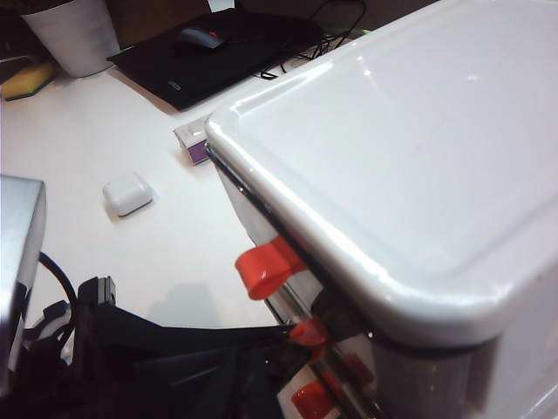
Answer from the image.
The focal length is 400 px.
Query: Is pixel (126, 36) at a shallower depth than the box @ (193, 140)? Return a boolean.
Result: False
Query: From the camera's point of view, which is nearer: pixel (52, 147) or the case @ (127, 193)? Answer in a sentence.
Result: Comparing how far pixel (52, 147) and the case @ (127, 193) are from the camera, the nearer is the case @ (127, 193).
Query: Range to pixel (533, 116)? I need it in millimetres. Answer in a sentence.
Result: Measured from the camera, pixel (533, 116) is 117 mm away.
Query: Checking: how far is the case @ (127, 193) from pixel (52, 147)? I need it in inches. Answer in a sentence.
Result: The direct distance between the case @ (127, 193) and pixel (52, 147) works out to 10.7 in.
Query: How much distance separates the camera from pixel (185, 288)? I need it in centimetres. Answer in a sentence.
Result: From where the picture was taken, pixel (185, 288) is about 31.6 cm away.
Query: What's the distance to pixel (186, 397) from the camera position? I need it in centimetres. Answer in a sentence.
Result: Pixel (186, 397) is at a depth of 14.3 cm.
